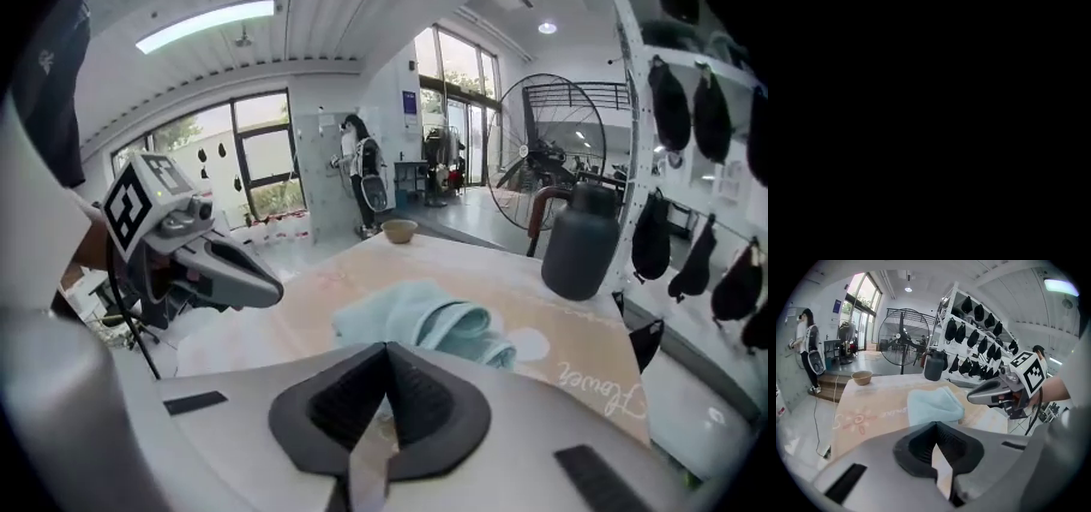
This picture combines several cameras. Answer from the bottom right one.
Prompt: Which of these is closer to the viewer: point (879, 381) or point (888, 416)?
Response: point (888, 416)

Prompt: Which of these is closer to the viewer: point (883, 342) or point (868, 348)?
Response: point (883, 342)

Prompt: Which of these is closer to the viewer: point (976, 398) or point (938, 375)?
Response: point (976, 398)

